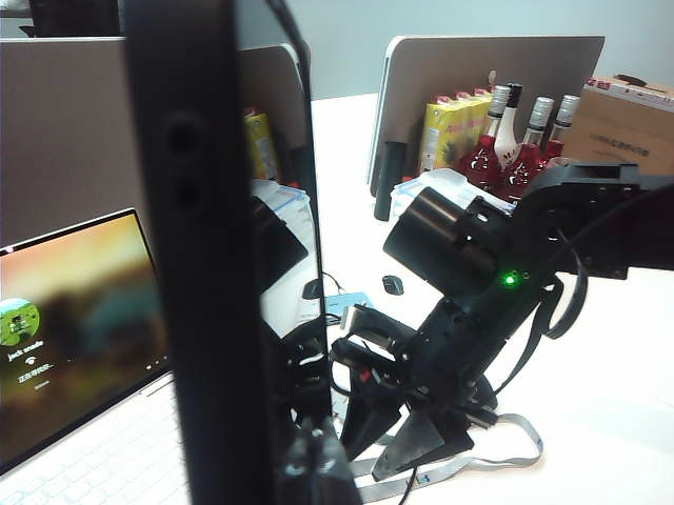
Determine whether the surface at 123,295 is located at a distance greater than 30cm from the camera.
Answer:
Yep
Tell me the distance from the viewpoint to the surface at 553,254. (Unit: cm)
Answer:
29.0cm
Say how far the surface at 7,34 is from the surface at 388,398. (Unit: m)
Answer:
3.676m
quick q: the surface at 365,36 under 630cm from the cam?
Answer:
Yep
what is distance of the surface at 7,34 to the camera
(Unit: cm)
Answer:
294.8cm
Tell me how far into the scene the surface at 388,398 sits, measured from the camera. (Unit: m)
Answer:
0.334m
